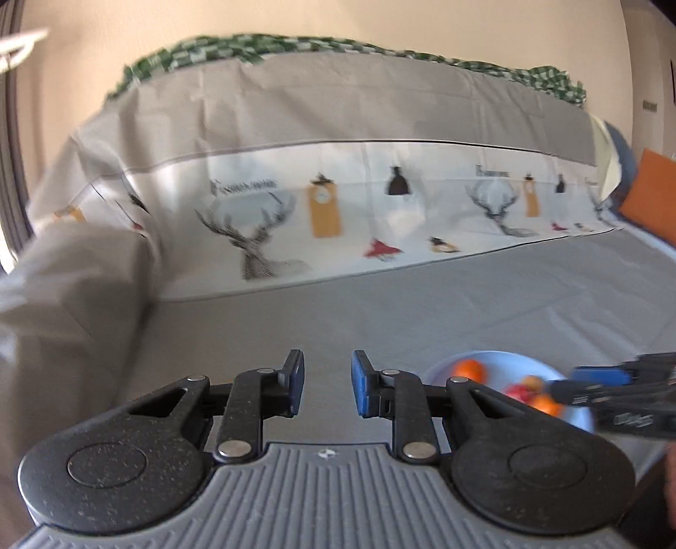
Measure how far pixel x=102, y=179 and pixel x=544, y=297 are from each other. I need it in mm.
around 867 millimeters
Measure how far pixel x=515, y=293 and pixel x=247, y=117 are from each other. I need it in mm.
around 602 millimeters
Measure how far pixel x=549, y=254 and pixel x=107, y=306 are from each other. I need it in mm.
around 853 millimeters
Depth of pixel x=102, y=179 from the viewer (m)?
around 0.475 meters
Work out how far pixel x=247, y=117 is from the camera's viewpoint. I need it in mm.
around 545 millimeters
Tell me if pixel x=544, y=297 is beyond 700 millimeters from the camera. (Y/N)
N
